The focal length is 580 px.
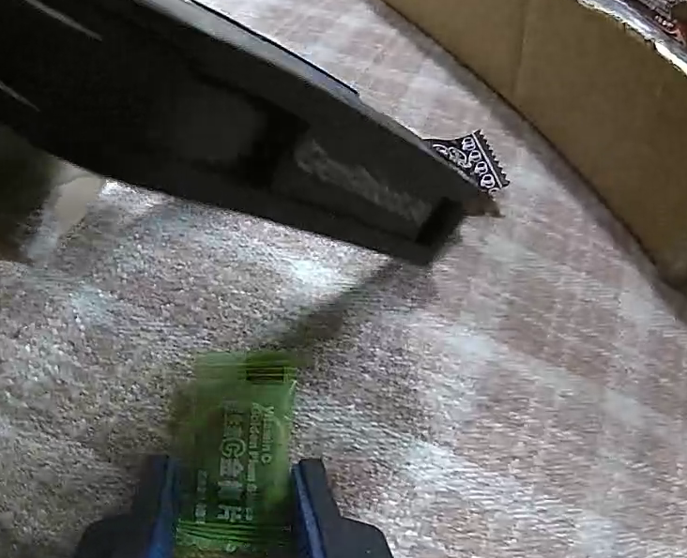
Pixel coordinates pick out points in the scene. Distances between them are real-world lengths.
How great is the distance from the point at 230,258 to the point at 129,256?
30mm

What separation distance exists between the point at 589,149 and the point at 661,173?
0.109ft

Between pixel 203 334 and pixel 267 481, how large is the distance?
0.154 ft

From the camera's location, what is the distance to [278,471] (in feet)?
0.381

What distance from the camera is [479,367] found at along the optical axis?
150 millimetres

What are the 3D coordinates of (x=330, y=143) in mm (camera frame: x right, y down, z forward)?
(-1, -18, 74)

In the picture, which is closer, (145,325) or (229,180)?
(229,180)

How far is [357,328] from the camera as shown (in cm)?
15.3

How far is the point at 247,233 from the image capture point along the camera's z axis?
17.1cm

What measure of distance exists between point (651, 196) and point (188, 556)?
0.176 meters

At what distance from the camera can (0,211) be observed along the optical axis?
9.1 centimetres

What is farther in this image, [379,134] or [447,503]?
[447,503]

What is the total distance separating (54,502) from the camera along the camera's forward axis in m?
0.112

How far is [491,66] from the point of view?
22.9cm

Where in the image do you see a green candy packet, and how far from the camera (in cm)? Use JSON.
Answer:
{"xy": [237, 459], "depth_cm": 11.6}

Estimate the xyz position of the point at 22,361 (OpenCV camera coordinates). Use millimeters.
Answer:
(-83, 21, 134)

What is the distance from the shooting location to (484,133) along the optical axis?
0.217m

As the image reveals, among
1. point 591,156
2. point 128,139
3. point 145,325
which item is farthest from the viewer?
point 591,156
